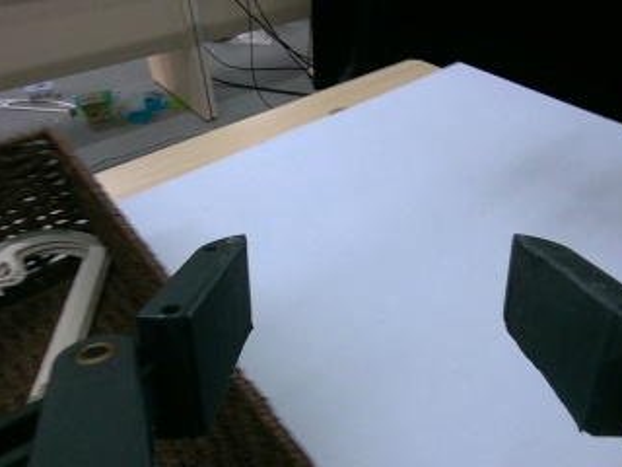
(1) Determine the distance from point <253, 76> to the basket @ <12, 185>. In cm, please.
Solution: 193.1cm
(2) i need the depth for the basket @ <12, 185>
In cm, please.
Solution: 32.1cm
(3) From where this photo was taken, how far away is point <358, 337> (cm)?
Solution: 31.5cm
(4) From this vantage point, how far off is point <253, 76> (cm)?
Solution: 210.5cm
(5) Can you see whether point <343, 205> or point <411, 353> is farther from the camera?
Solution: point <343, 205>
